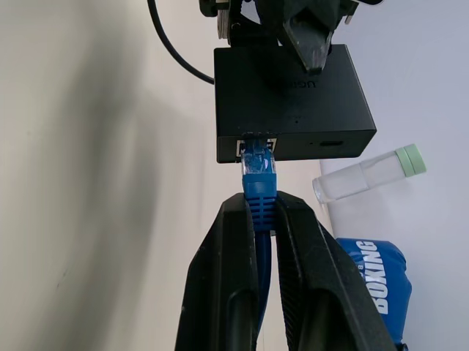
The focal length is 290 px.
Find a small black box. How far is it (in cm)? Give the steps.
Position in the image: (313, 117)
Endpoints: (216, 105), (365, 99)
Size in pixels = √((365 - 216)² + (105 - 99)²) = 149 px
Real size ≈ 5.9 cm
Depth = focal length × real size / size in pixels = 290 × 5.9 / 149 = 11.5 cm
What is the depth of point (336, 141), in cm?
11.4
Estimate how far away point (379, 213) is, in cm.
64.9
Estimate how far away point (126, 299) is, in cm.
17.0
